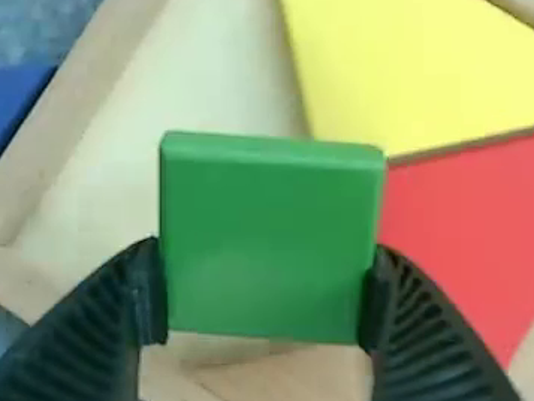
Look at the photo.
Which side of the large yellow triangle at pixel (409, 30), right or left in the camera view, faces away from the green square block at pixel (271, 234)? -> right
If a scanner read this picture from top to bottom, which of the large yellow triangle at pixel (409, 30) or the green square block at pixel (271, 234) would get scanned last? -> the green square block
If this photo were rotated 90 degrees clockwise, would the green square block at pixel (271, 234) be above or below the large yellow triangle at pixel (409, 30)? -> above
